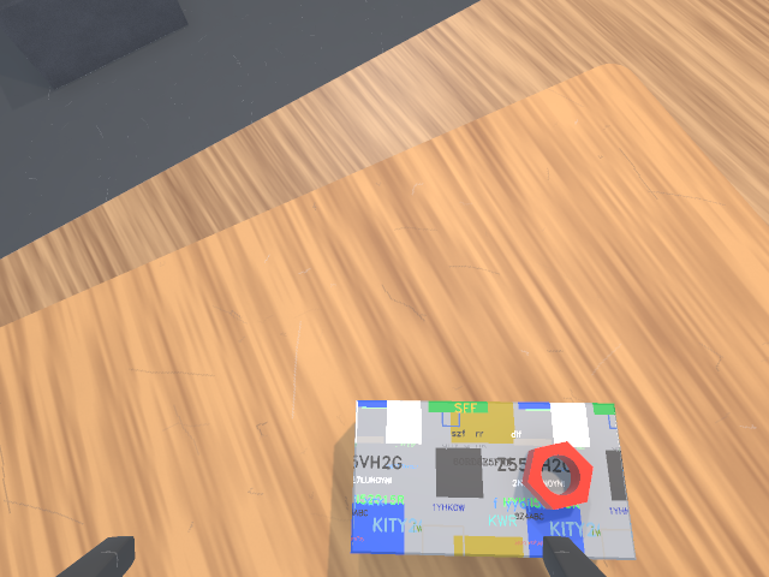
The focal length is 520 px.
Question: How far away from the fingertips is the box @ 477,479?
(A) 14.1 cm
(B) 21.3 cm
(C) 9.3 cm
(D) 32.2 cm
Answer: C

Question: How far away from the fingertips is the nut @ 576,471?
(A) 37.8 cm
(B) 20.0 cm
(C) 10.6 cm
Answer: C

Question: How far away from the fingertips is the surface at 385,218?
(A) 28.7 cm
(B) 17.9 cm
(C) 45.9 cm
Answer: B

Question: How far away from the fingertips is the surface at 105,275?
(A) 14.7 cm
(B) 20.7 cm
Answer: B

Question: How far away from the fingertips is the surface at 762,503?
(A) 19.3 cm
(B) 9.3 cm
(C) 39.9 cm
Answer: A

